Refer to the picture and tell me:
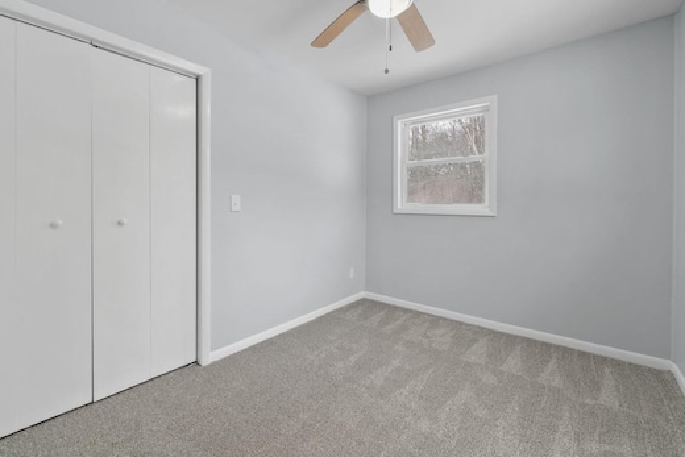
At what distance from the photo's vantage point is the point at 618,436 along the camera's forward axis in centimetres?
164

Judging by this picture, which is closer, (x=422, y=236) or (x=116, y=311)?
(x=116, y=311)

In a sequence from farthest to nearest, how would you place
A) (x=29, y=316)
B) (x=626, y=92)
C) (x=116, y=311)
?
(x=626, y=92), (x=116, y=311), (x=29, y=316)

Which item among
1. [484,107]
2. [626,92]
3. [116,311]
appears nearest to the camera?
[116,311]

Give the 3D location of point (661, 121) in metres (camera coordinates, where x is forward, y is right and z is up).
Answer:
(2.21, 2.13, 0.72)

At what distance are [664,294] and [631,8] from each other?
1885 millimetres

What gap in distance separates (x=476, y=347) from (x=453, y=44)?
2.37 meters

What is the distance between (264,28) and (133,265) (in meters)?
1.83

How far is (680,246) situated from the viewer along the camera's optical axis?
6.94 feet

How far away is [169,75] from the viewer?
197cm

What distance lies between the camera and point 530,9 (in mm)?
2042

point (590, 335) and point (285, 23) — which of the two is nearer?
point (285, 23)

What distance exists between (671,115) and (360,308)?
2.86 metres

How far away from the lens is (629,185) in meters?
2.34

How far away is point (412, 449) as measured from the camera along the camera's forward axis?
5.03 ft

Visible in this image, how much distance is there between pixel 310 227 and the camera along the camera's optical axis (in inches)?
122

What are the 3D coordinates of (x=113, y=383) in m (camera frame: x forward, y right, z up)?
(1.85, -1.34, -0.90)

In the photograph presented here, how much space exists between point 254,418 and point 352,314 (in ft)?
5.55

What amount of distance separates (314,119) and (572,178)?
2.22m

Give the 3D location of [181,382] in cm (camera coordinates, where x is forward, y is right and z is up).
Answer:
(202, -102, -96)

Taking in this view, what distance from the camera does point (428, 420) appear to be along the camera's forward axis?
173cm

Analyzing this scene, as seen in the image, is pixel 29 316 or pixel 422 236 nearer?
pixel 29 316

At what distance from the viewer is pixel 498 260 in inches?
115
